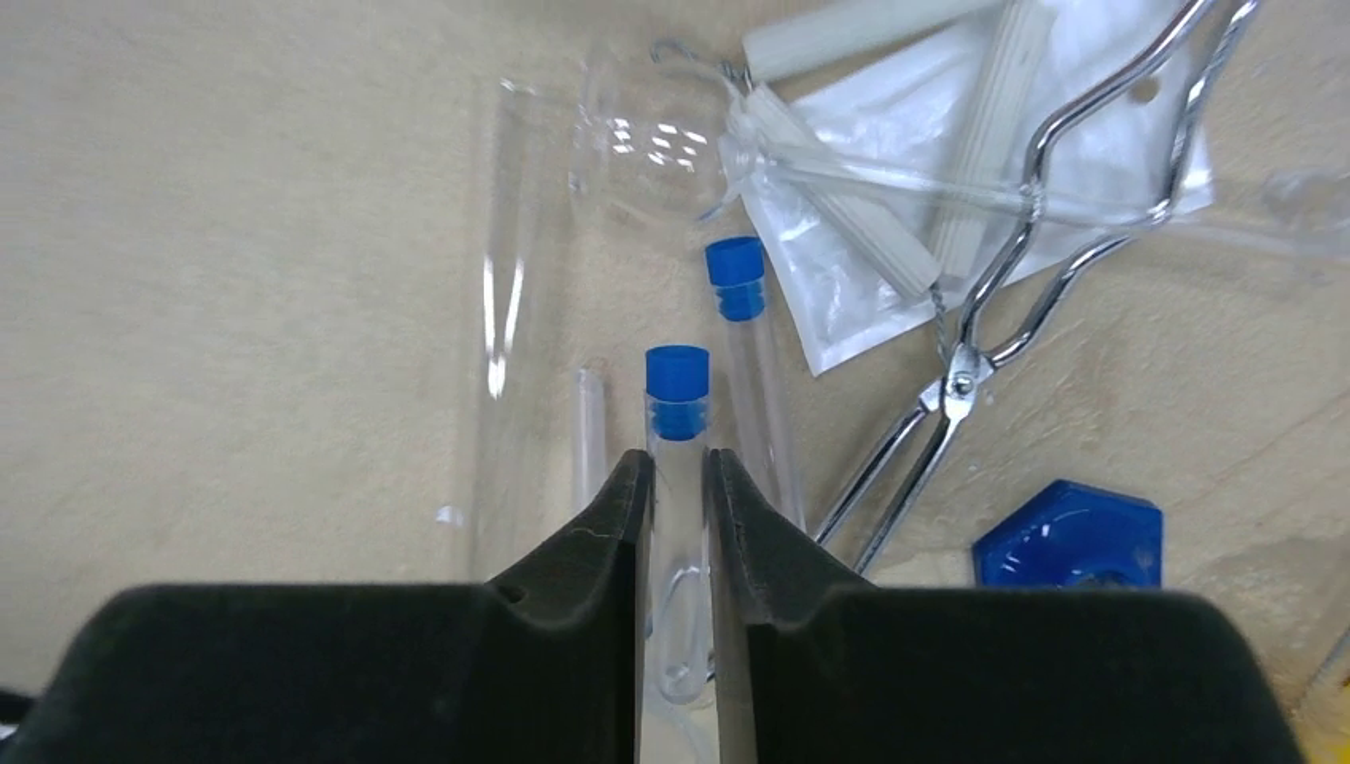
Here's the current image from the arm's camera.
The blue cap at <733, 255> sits 0.154 meters from the camera.
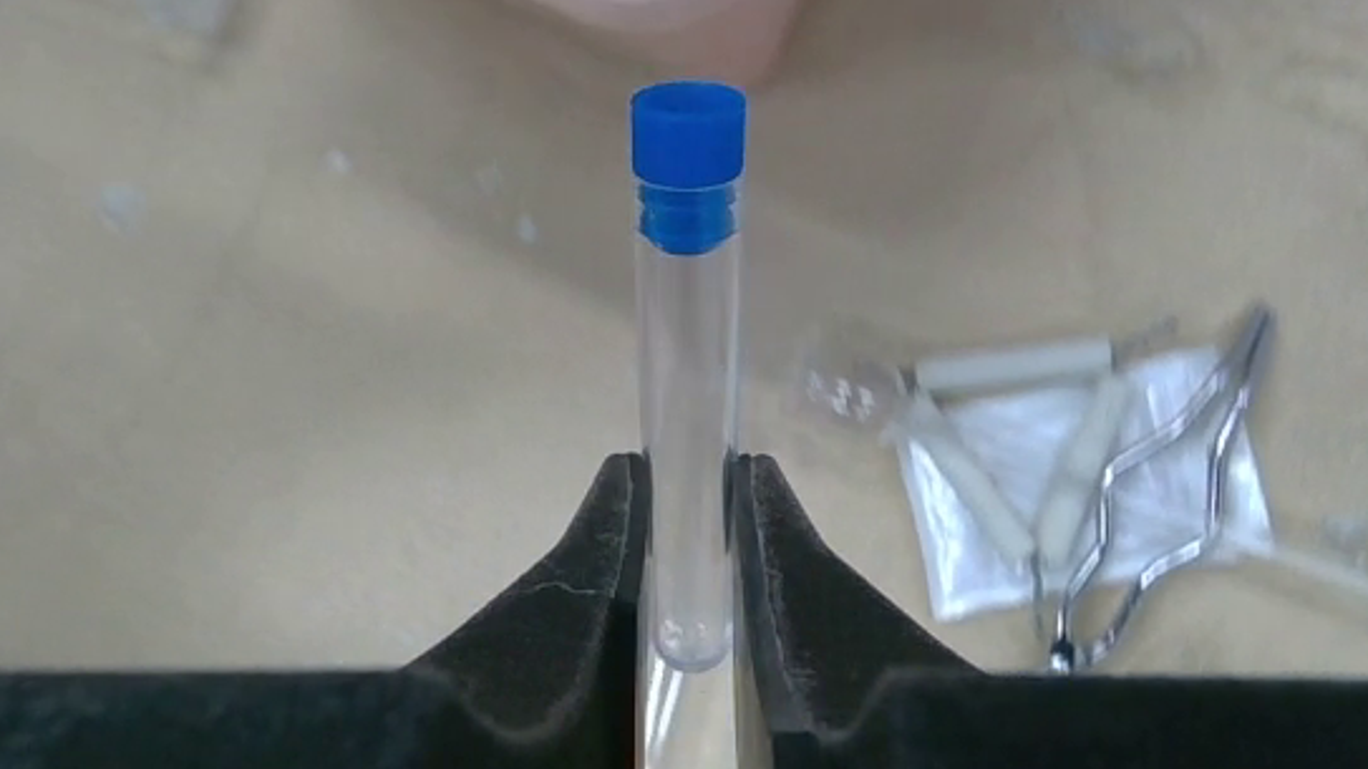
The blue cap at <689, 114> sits 0.115 meters from the camera.
